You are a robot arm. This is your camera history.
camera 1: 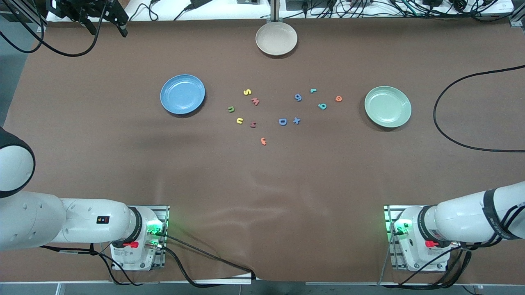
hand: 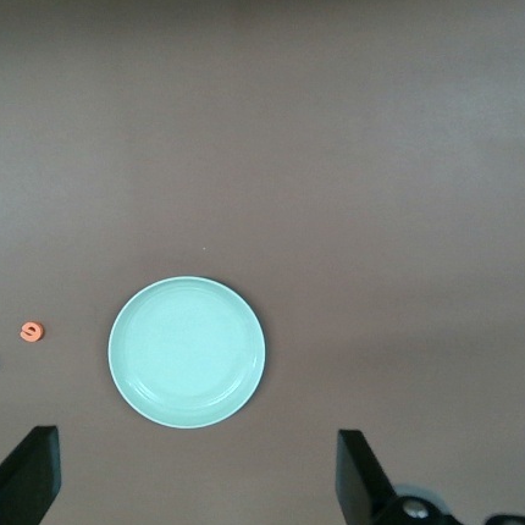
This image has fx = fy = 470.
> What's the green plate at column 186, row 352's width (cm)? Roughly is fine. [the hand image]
~20 centimetres
